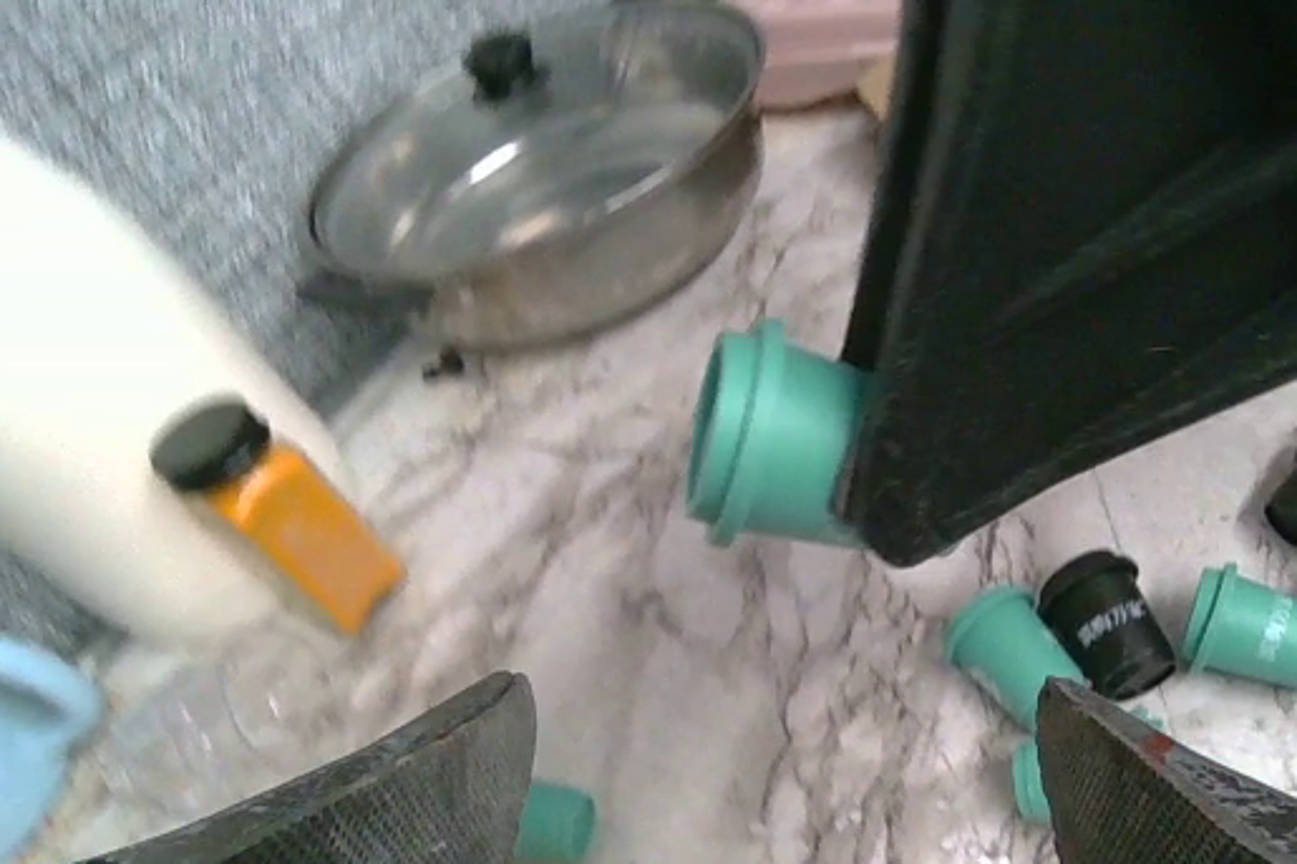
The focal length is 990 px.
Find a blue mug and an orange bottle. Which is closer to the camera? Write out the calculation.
Blue mug: pixel (46, 706), depth ≈ 41.8 cm
Orange bottle: pixel (220, 454), depth ≈ 37.4 cm
Compare the depths: 37.4 < 41.8
Answer: orange bottle
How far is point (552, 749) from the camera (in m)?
0.371
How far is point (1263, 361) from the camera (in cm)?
12.3
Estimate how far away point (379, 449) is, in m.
0.530
